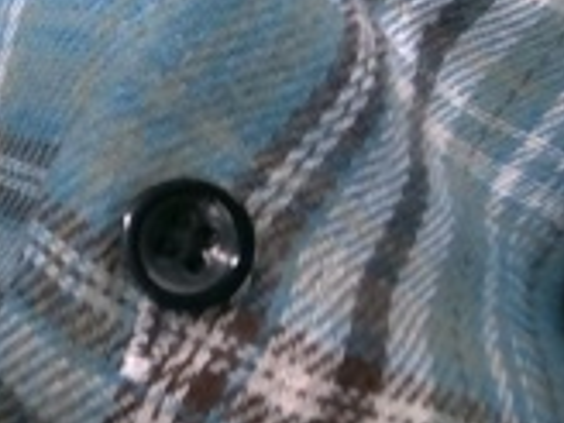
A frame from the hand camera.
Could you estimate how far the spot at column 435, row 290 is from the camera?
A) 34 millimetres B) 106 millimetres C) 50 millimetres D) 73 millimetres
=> D)
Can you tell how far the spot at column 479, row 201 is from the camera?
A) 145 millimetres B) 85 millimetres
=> B)
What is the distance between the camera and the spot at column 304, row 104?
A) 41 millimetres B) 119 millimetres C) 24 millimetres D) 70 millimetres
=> D)
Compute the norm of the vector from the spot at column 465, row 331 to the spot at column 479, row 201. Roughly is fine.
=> 17 millimetres.
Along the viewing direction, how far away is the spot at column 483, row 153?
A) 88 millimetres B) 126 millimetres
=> A)
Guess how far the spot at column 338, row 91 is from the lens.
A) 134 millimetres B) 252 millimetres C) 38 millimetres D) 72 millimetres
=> D)
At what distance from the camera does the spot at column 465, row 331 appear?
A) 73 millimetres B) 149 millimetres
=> A)
